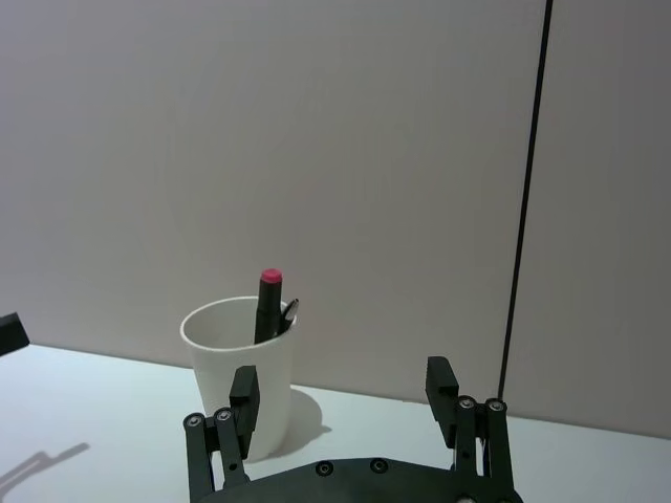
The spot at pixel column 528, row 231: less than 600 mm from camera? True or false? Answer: true
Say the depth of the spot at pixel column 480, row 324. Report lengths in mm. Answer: 360 mm
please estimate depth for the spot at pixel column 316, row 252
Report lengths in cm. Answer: 38.0 cm
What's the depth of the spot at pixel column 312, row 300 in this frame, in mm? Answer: 396 mm
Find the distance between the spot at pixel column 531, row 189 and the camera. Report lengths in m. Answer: 0.317 m
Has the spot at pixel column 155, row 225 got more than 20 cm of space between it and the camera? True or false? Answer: true
